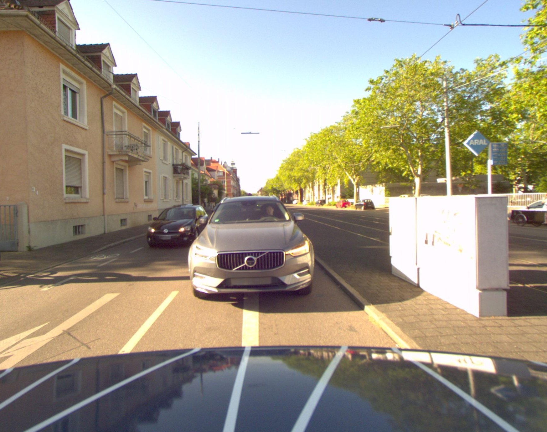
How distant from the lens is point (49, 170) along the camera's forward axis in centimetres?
955

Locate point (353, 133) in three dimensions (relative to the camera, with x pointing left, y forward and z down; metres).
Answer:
(-7.63, 28.48, -8.09)

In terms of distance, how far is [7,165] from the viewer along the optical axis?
8360 mm

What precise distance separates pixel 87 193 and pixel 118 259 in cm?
536

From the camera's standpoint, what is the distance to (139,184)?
1774 cm

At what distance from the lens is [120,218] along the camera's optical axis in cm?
1491

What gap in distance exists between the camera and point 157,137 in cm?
2140

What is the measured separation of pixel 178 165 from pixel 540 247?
24.2 meters

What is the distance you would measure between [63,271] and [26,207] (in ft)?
10.8

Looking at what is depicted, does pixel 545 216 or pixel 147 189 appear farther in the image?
pixel 147 189

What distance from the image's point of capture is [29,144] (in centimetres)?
862

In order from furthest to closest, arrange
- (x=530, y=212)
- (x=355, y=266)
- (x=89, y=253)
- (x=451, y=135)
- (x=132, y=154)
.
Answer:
(x=451, y=135) > (x=530, y=212) > (x=132, y=154) > (x=89, y=253) > (x=355, y=266)

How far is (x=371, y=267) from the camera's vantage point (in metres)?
6.60

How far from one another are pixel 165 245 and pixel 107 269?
2373mm

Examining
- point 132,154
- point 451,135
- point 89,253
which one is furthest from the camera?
point 451,135

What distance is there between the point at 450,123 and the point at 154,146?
26937mm

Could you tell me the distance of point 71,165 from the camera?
11.0 metres

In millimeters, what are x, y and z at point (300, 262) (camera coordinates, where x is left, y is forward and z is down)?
(-349, 4131, 654)

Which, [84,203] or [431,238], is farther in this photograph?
[84,203]

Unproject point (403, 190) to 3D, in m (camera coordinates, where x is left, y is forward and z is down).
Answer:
(-19.48, 45.51, -3.98)

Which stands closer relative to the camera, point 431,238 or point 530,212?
point 431,238

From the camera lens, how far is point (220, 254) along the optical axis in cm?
392

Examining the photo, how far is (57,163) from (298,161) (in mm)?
67375
